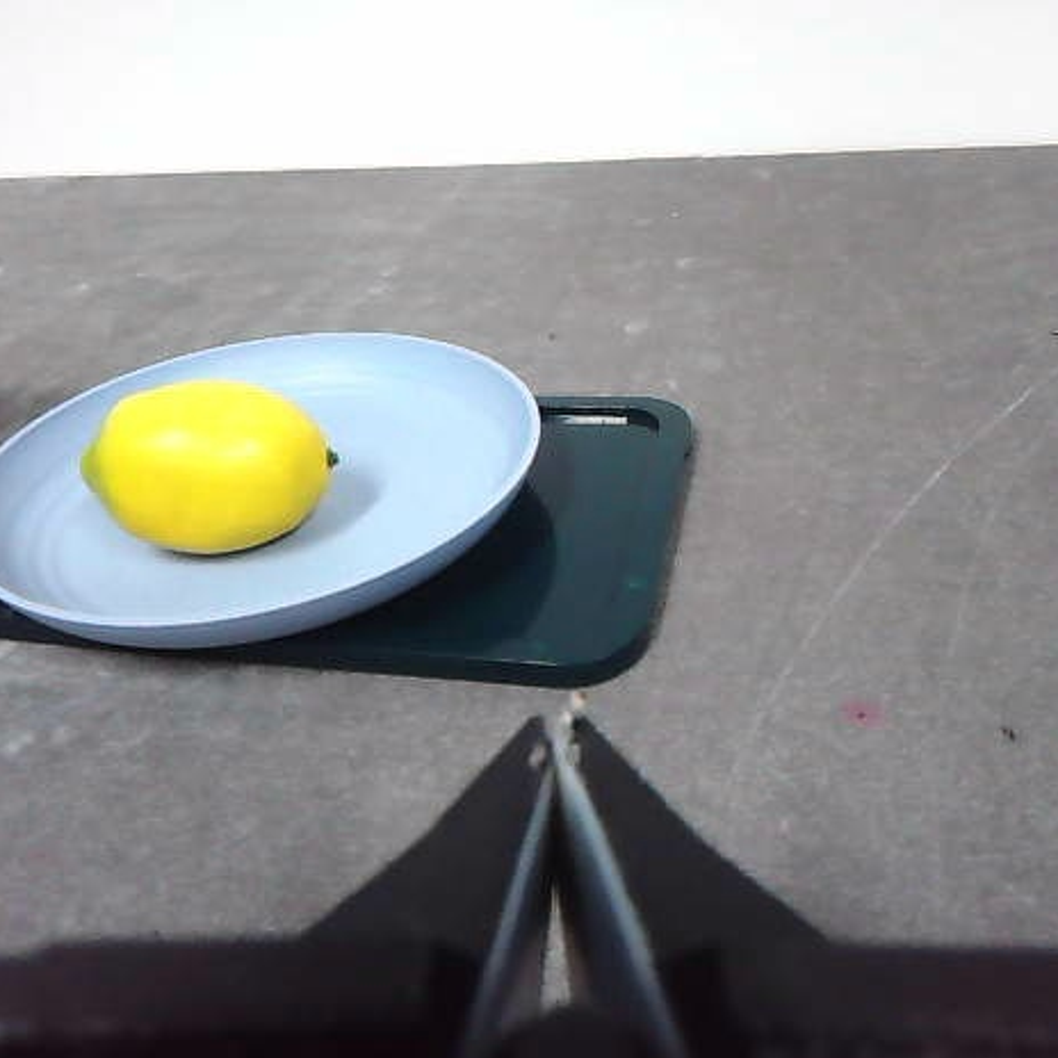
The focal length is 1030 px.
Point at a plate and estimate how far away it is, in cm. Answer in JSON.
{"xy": [429, 422], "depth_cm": 40.1}
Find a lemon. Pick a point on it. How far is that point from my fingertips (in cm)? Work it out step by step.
Where the fingertips would meet: at (564, 791), depth ≈ 12.3 cm
Lemon: at (206, 466), depth ≈ 31.7 cm
Ahead = object depth − fingertip depth = 31.7 − 12.3 = 19.4 cm
Right of the fingertips ≈ -10.9 cm
Down from the fingertips ≈ -5.4 cm
Total distance = √(ahead² + right² + down²) = √(19.4² + (-10.9)² + (-5.4)²) = 22.9 cm
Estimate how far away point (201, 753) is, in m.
0.29
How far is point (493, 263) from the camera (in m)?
0.57
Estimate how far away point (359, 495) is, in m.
0.37
